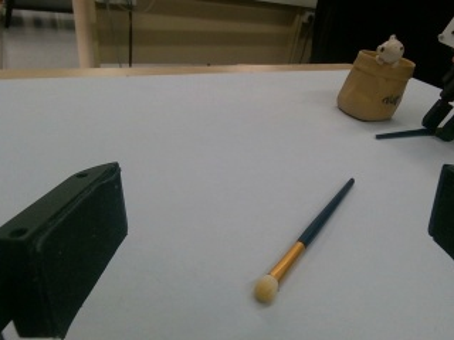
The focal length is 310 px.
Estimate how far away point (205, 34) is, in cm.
165.7
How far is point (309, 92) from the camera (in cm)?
47.2
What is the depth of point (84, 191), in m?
0.073
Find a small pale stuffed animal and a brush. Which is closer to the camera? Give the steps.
Small pale stuffed animal: at (390, 50), depth ~ 35.5 cm
Brush: at (267, 284), depth ~ 16.2 cm
Depths: 16.2 < 35.5
Closer: brush
